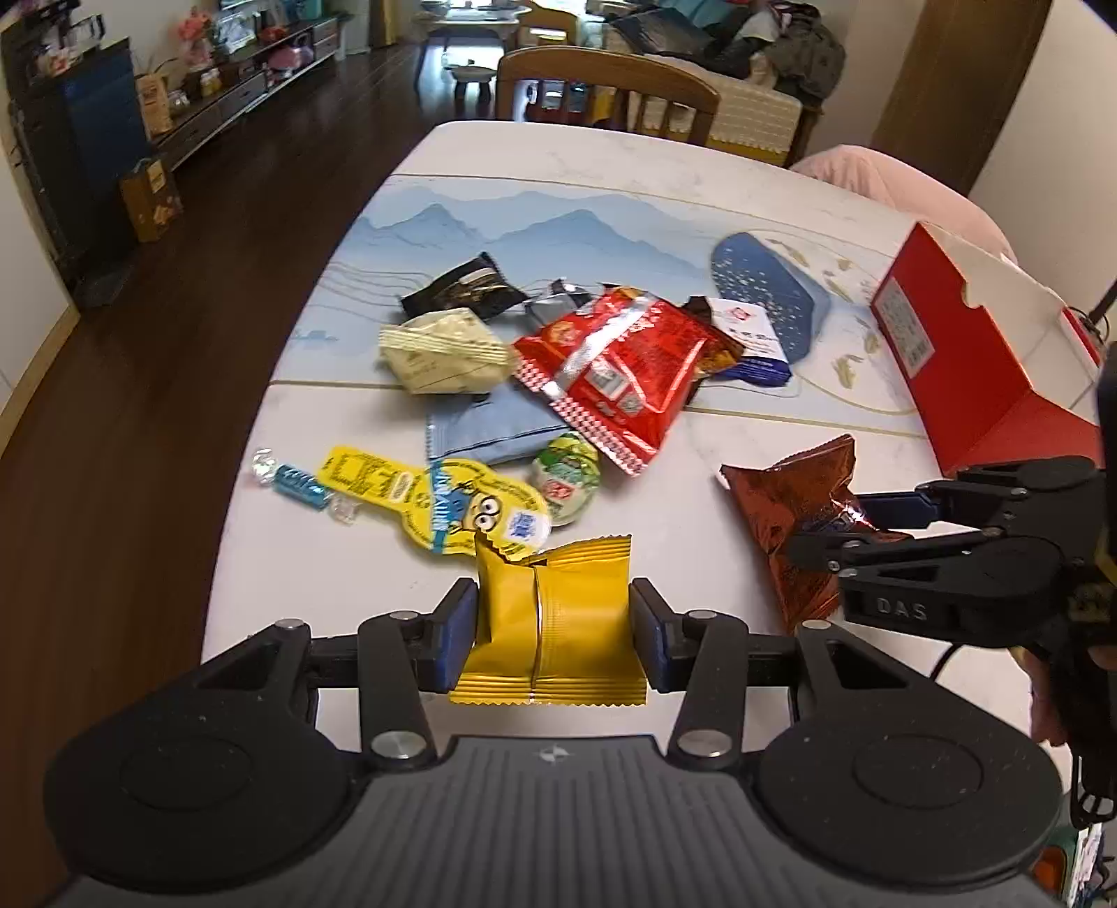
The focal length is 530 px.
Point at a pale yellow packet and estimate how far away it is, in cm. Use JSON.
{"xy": [447, 351], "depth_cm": 25.9}
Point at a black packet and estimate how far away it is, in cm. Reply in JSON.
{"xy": [475, 285], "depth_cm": 31.6}
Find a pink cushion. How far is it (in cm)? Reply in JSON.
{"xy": [855, 168], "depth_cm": 74.0}
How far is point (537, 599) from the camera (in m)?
0.141
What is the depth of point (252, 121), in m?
2.259
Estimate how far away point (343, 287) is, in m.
0.353
